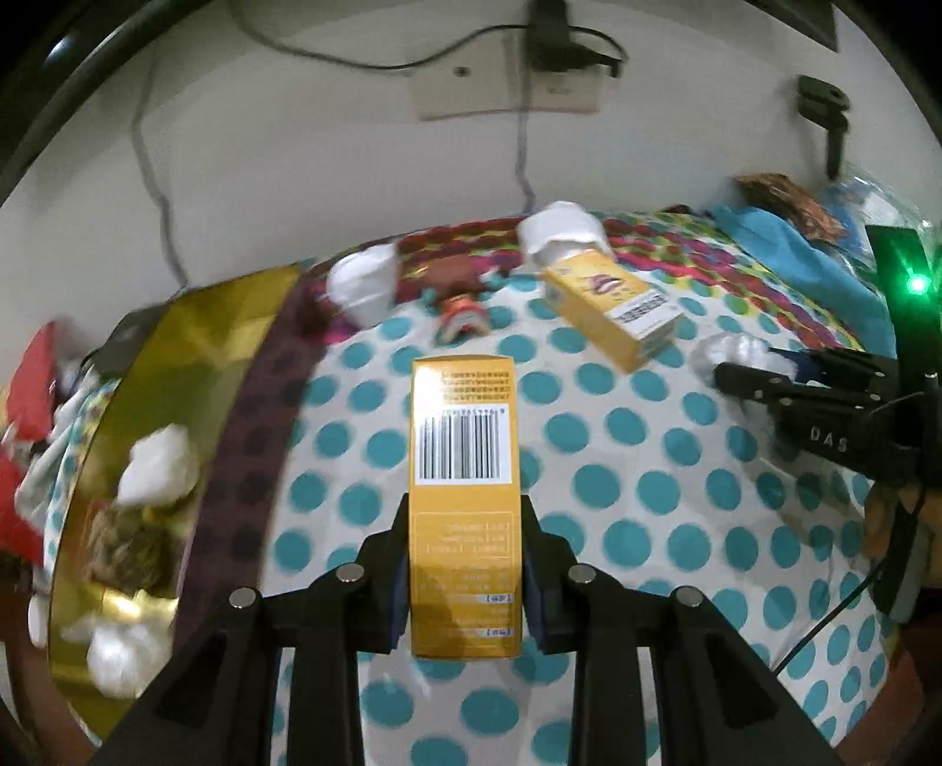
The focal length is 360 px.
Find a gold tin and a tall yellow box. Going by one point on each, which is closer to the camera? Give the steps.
Gold tin: pixel (171, 366), depth ≈ 23.4 cm
Tall yellow box: pixel (465, 472), depth ≈ 9.4 cm
Compare the depths: 9.4 < 23.4
Answer: tall yellow box
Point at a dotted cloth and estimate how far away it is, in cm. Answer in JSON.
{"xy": [648, 489], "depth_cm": 16.0}
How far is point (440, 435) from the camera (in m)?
0.098
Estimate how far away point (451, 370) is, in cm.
10.4
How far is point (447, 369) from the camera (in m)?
0.104
